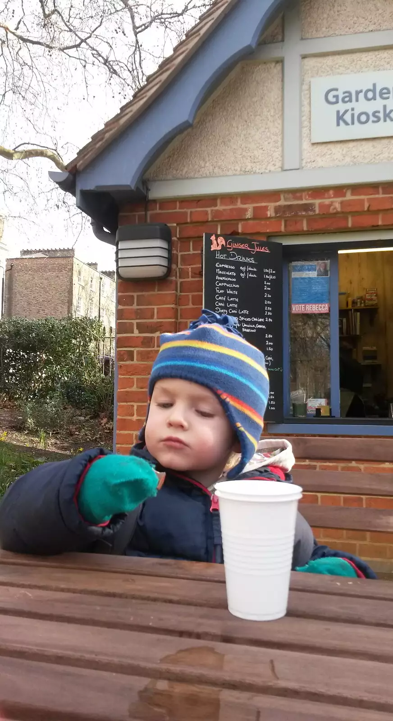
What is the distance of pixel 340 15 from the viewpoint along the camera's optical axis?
3.58 meters

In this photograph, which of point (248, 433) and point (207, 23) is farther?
point (207, 23)

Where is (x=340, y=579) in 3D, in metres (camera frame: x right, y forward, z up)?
(0.30, 1.08, -0.46)

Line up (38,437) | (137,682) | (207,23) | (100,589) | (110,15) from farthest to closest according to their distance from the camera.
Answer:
1. (38,437)
2. (110,15)
3. (207,23)
4. (100,589)
5. (137,682)

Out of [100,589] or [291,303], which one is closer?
[100,589]

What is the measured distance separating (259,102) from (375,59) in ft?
2.71

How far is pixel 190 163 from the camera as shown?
3746 millimetres

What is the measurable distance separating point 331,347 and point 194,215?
1404 millimetres

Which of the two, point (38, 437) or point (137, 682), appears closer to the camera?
point (137, 682)

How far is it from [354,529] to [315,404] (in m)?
1.63

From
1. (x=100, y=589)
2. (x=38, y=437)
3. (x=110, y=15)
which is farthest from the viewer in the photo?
(x=38, y=437)

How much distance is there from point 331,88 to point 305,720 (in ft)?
12.8

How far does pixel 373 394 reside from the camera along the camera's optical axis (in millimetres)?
7625

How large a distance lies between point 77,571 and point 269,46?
3.77m

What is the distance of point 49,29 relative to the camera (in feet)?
27.8

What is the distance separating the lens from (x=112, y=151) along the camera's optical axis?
135 inches

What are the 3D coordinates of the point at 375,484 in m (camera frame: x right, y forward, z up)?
(0.79, 2.27, -0.55)

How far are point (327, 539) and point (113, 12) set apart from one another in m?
8.57

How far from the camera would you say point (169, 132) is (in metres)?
3.35

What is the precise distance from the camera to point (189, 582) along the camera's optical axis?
1018mm

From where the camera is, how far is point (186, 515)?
1.38m

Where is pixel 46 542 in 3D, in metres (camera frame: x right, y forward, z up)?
(-0.34, 1.14, -0.41)

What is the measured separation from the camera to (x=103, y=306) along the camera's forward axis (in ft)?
99.8
